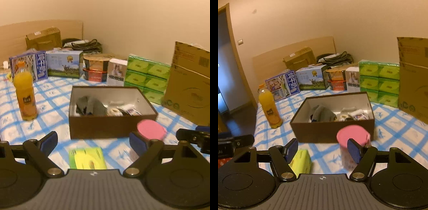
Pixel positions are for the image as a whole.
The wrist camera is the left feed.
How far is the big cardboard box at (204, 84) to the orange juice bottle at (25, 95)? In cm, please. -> approx. 85.0 centimetres
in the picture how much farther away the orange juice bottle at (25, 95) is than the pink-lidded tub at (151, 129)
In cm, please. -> approx. 9.8 centimetres
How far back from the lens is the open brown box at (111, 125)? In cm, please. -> approx. 47.8 centimetres
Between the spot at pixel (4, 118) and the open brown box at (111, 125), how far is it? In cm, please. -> approx. 53.0 centimetres
